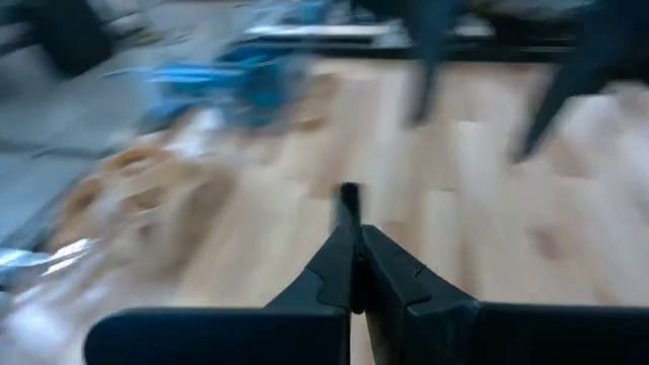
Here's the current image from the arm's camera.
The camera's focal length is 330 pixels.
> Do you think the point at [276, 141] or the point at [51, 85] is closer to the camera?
point at [276, 141]
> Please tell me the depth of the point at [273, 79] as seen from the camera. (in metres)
0.451
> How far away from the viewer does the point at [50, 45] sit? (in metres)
2.742
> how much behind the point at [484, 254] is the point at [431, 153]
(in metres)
0.110
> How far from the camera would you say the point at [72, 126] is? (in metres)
2.298
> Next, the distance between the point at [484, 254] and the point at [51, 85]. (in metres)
3.703
